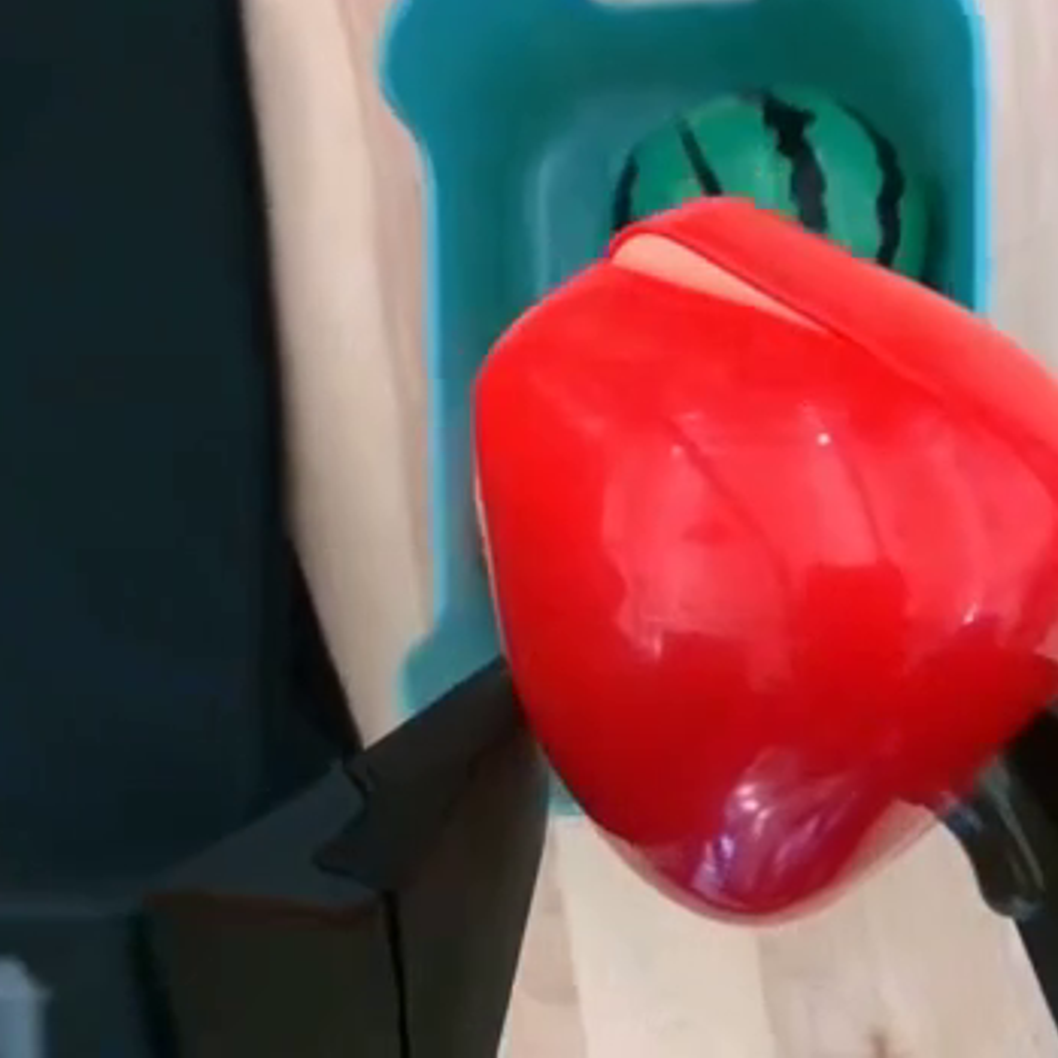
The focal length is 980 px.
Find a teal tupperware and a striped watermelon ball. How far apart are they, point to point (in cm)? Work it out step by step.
Teal tupperware: pixel (532, 71), depth ≈ 19.0 cm
Striped watermelon ball: pixel (783, 147), depth ≈ 16.3 cm
Offset across the image ≈ 5.2 cm
Depth offset = 19.0 - 16.3 = 2.7 cm
Distance = sqrt(offset across the image^2 + depth offset^2) = sqrt(5.2^2 + 2.7^2) = 5.9 cm
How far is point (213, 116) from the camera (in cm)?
22.7
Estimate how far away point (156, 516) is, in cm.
23.4
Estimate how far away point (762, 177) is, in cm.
16.3
